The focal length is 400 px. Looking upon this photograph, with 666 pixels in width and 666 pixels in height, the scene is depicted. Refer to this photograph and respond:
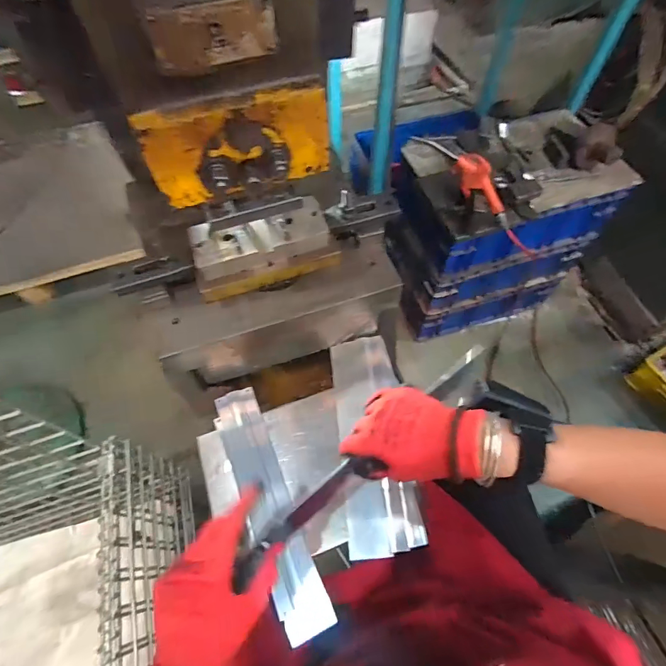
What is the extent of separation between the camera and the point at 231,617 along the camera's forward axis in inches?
12.13

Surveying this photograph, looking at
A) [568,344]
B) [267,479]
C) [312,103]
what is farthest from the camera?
[568,344]

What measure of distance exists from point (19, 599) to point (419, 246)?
1.222m

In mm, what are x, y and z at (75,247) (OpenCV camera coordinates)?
(-817, -271, 1293)

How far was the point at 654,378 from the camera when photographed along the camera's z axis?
1108 mm

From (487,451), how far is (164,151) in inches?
14.87

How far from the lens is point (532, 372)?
1.260 meters

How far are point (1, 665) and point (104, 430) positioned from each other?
579 millimetres

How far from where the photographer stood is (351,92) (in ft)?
5.693

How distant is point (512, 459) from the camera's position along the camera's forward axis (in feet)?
1.063

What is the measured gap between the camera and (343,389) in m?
0.660

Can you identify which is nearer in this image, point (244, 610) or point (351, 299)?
point (244, 610)

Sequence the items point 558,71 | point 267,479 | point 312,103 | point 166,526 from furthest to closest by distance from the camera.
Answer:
point 558,71, point 166,526, point 267,479, point 312,103

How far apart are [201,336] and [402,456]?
0.382 meters

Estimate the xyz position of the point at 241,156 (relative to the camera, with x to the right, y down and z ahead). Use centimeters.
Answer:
(-8.6, -16.6, 38.2)

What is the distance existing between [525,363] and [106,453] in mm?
1167

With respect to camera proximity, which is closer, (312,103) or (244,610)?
(244,610)

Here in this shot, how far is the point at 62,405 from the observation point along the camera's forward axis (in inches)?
43.89

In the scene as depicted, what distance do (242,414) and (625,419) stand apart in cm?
112.3

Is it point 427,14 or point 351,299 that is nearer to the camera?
point 351,299

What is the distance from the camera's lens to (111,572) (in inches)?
23.75

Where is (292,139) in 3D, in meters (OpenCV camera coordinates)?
(-0.038, -0.185, 0.388)

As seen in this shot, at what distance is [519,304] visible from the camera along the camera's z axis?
48.01 inches
